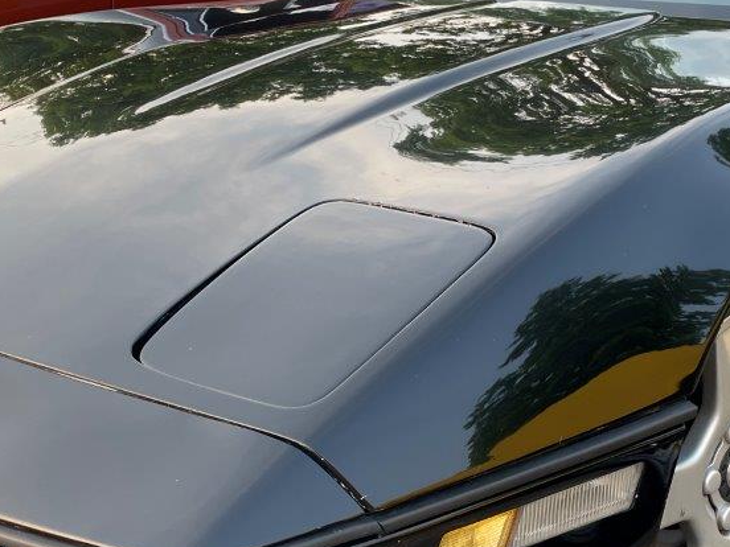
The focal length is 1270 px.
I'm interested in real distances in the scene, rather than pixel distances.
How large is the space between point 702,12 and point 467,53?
0.65 m

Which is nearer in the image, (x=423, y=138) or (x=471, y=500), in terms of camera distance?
(x=471, y=500)

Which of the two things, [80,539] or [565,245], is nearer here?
[80,539]

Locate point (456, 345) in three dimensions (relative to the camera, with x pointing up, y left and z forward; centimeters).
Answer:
(-8, -10, 138)

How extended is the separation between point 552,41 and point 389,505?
1.19 meters

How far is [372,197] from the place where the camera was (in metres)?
1.63

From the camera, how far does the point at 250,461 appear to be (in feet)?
4.16

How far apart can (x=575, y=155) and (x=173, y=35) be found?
1.19m

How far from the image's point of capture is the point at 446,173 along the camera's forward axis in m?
1.68

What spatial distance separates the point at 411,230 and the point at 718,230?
1.35 feet

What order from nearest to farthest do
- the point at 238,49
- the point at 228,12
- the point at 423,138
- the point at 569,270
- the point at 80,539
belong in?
the point at 80,539, the point at 569,270, the point at 423,138, the point at 238,49, the point at 228,12

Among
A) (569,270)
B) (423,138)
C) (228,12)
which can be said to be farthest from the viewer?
(228,12)

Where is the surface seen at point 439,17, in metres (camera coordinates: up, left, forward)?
(0.51, -0.15, 2.53)

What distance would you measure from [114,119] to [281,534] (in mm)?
942

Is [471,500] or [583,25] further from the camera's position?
[583,25]

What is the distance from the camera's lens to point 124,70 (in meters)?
2.26

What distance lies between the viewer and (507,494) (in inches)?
54.3

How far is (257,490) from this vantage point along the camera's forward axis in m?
1.25

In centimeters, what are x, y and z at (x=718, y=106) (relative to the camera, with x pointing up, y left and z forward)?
(25, -52, 185)

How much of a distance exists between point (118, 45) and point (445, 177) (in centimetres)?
108

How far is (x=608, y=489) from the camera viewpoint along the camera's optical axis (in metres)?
1.48

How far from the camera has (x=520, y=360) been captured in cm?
141

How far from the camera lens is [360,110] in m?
1.91
